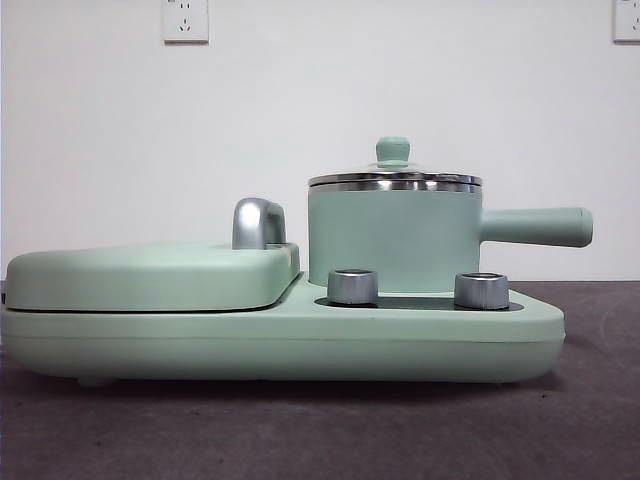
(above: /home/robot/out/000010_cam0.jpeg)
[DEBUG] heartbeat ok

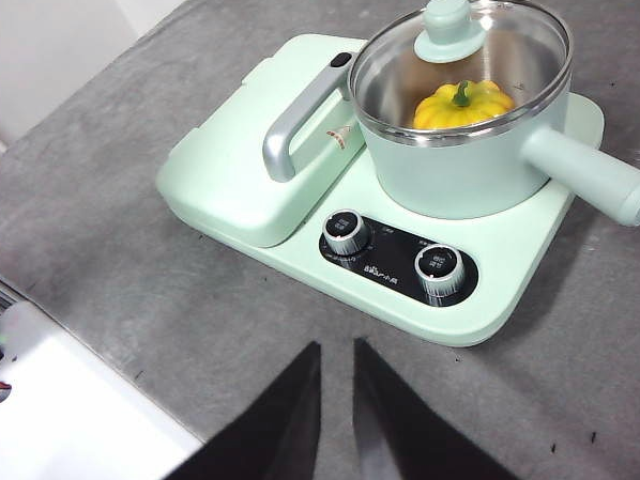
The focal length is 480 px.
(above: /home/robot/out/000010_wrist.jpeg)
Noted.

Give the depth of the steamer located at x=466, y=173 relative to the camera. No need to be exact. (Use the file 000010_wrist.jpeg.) 33cm
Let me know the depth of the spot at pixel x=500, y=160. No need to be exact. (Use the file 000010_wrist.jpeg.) 32cm
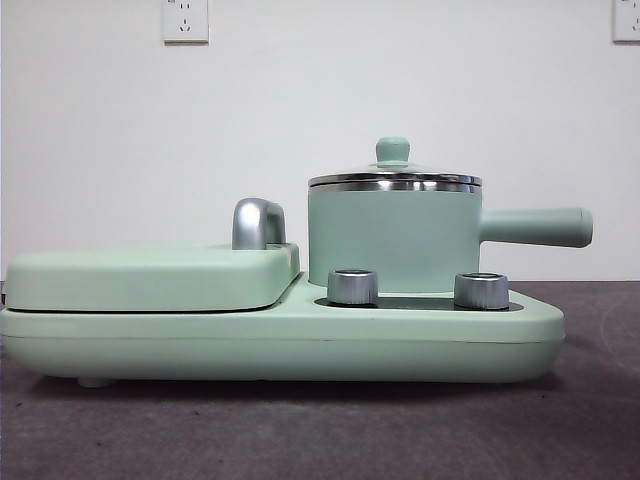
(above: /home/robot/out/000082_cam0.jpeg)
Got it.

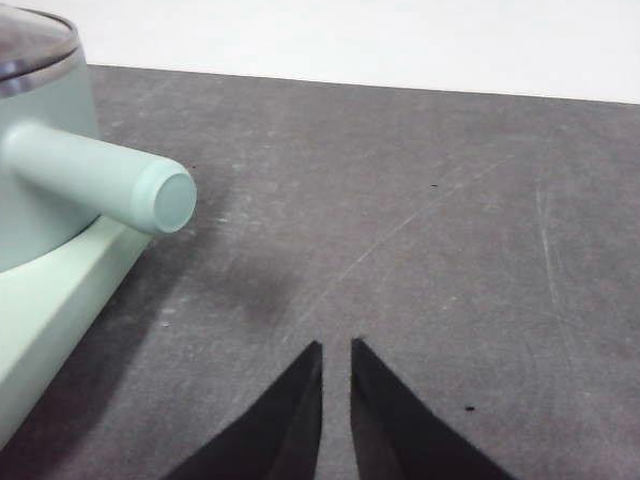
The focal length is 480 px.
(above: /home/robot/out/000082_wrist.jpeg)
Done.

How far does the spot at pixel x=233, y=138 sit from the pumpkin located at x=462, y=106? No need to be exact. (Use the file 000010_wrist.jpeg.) 22cm
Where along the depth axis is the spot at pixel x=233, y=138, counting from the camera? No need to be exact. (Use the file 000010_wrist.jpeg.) 47cm
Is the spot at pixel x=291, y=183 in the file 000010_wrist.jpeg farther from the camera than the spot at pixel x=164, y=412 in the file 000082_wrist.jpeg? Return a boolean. True
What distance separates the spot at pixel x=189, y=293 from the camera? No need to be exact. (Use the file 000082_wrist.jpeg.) 31cm
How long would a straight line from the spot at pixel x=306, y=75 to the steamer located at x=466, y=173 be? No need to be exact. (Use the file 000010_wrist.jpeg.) 23cm
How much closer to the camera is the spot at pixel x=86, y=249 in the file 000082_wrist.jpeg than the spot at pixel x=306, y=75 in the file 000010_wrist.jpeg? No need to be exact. 24cm
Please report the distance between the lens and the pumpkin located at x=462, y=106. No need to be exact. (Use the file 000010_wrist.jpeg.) 38cm
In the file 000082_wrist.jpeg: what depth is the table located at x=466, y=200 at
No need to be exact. 42cm
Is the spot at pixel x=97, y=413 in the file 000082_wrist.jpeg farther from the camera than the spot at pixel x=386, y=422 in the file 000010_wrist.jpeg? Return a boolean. True
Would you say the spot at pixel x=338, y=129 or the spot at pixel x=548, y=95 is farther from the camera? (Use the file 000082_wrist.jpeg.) The spot at pixel x=548, y=95
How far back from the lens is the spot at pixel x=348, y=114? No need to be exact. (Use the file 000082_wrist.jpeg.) 58cm
